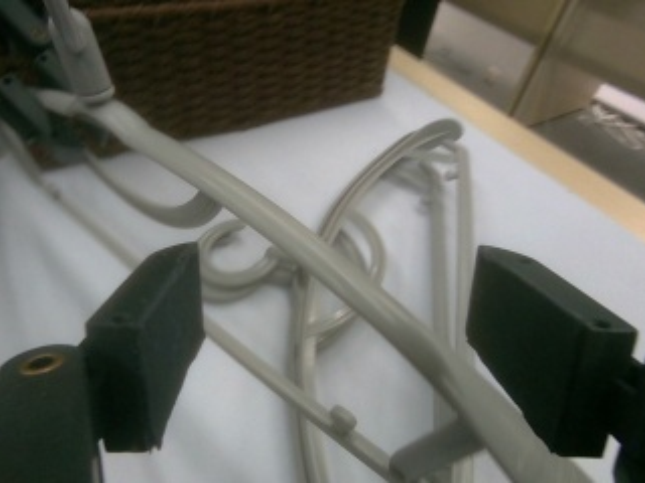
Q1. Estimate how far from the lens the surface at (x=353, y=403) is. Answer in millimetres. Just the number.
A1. 258

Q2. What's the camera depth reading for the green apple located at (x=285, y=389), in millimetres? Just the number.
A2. No green apple visible

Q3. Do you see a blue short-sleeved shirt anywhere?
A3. No

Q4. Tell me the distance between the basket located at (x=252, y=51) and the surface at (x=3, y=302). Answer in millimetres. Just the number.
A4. 284

